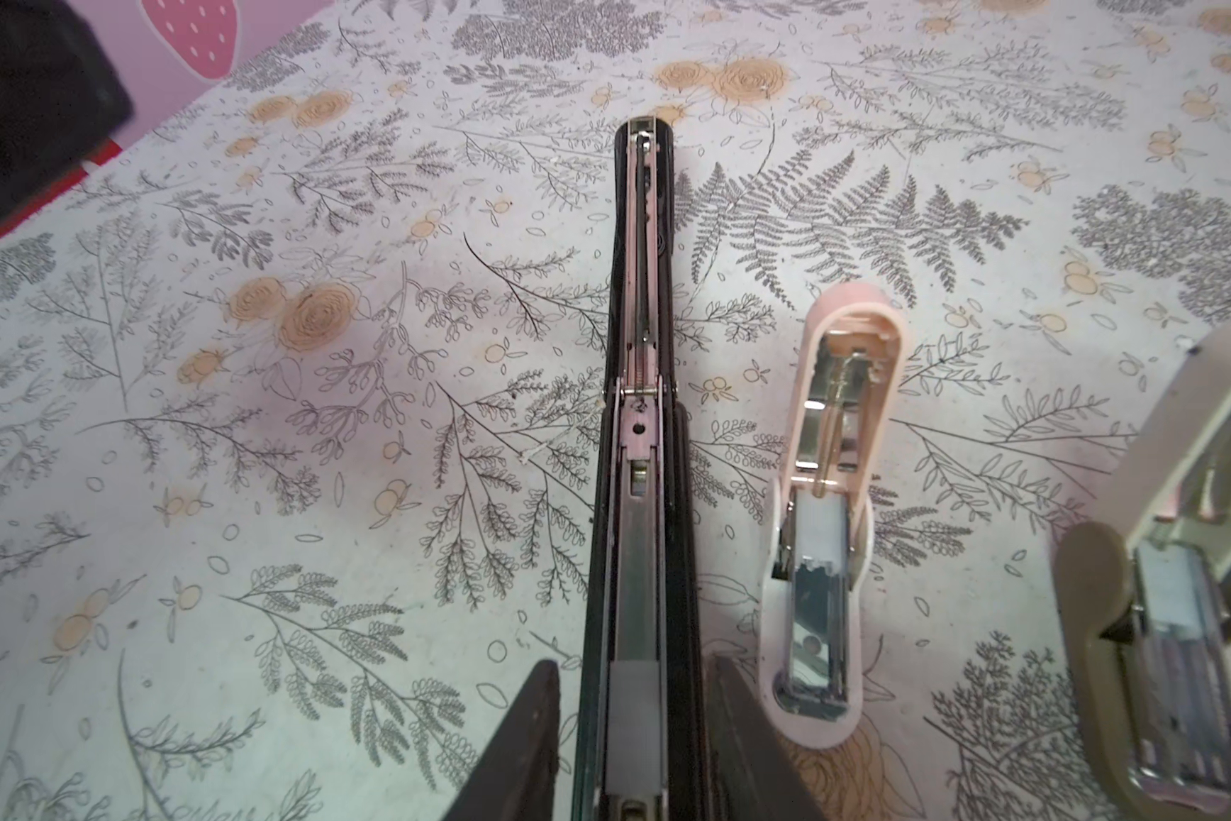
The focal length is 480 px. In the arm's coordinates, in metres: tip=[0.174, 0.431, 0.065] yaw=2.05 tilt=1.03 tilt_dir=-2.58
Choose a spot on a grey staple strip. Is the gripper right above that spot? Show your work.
Grey staple strip: at (635, 727)
Going straight down, the gripper lands at: (640, 693)
Error right in the picture ≈ -0.001 m
Error up in the picture ≈ -0.006 m
Picture right, in the arm's axes = (cos(yaw), sin(yaw)) = (cos(2.05), sin(2.05)) = (-0.461, 0.887)
Picture up, in the arm's axes = (-sin(yaw), cos(yaw)) = (-0.887, -0.461)
Move = error right * picture right + error up * picture up = -0.001 * (-0.461, 0.887) + (-0.006) * (-0.887, -0.461) = (0.006, 0.002) m
Target = tip + move = (0.174, 0.431) + (0.006, 0.002) = (0.180, 0.433) m
Length of the move = sqrt(0.006^2 + 0.002^2) = 0.006 m
Lined up (within 0.02 m)? 0.006 < 0.02, so yes
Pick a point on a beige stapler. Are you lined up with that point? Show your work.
Beige stapler: at (1168, 553)
Going straight down, the gripper lands at: (640, 693)
Error right in the picture ≈ 0.132 m
Error up in the picture ≈ 0.026 m
Picture right, in the arm's axes = (cos(yaw), sin(yaw)) = (cos(2.05), sin(2.05)) = (-0.461, 0.887)
Picture up, in the arm's axes = (-sin(yaw), cos(yaw)) = (-0.887, -0.461)
Move = error right * picture right + error up * picture up = 0.132 * (-0.461, 0.887) + 0.026 * (-0.887, -0.461) = (-0.084, 0.105) m
Target = tip + move = (0.174, 0.431) + (-0.084, 0.105) = (0.090, 0.536) m
Length of the move = sqrt((-0.084)^2 + 0.105^2) = 0.134 m
Lined up (within 0.02 m)? 0.134 >= 0.02, so no
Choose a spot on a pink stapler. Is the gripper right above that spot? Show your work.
Pink stapler: at (833, 443)
Going straight down, the gripper lands at: (640, 693)
Error right in the picture ≈ 0.054 m
Error up in the picture ≈ 0.054 m
Picture right, in the arm's axes = (cos(yaw), sin(yaw)) = (cos(2.05), sin(2.05)) = (-0.461, 0.887)
Picture up, in the arm's axes = (-sin(yaw), cos(yaw)) = (-0.887, -0.461)
Move = error right * picture right + error up * picture up = 0.054 * (-0.461, 0.887) + 0.054 * (-0.887, -0.461) = (-0.073, 0.023) m
Target = tip + move = (0.174, 0.431) + (-0.073, 0.023) = (0.101, 0.454) m
Length of the move = sqrt((-0.073)^2 + 0.023^2) = 0.077 m
Lined up (within 0.02 m)? 0.077 >= 0.02, so no
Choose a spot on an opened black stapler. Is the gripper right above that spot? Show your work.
Opened black stapler: at (642, 515)
Going straight down, the gripper lands at: (640, 693)
Error right in the picture ≈ 0.001 m
Error up in the picture ≈ 0.042 m
Picture right, in the arm's axes = (cos(yaw), sin(yaw)) = (cos(2.05), sin(2.05)) = (-0.461, 0.887)
Picture up, in the arm's axes = (-sin(yaw), cos(yaw)) = (-0.887, -0.461)
Move = error right * picture right + error up * picture up = 0.001 * (-0.461, 0.887) + 0.042 * (-0.887, -0.461) = (-0.038, -0.018) m
Target = tip + move = (0.174, 0.431) + (-0.038, -0.018) = (0.136, 0.413) m
Length of the move = sqrt((-0.038)^2 + (-0.018)^2) = 0.042 m
Lined up (within 0.02 m)? 0.042 >= 0.02, so no
